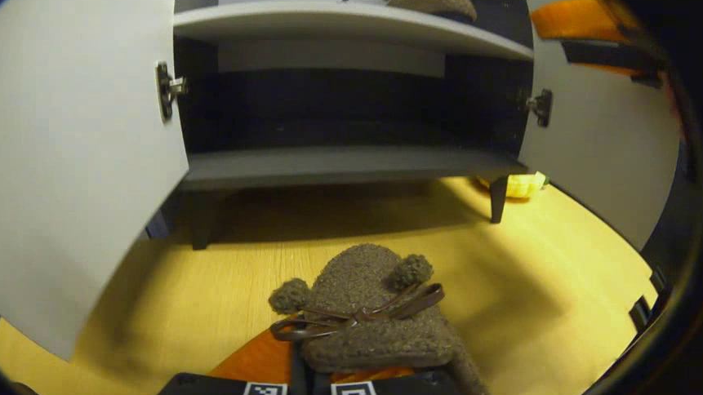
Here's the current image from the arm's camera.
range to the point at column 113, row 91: 97 mm.
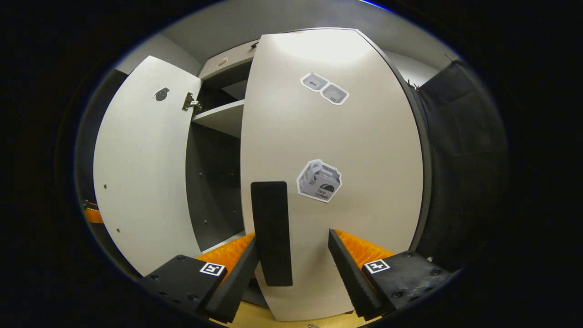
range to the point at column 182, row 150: 296 mm.
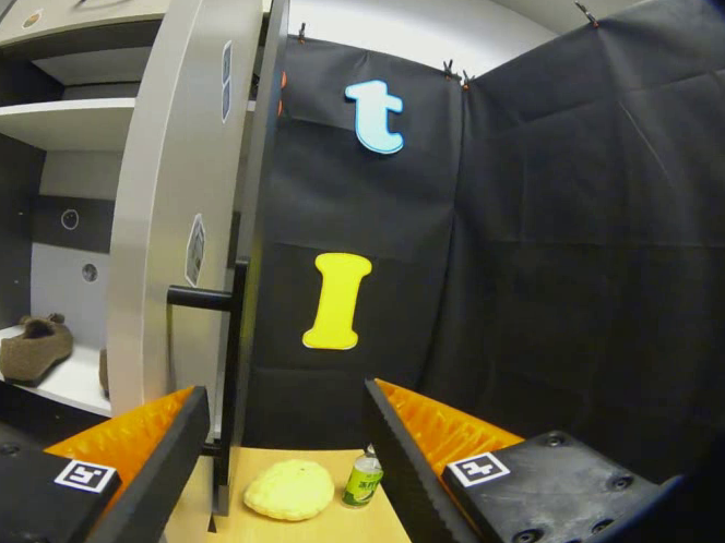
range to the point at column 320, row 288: 963 mm.
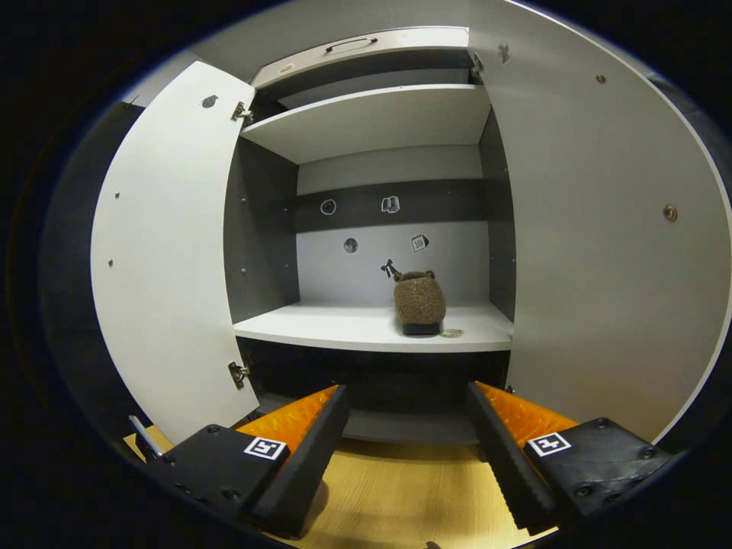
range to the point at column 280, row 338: 366 mm.
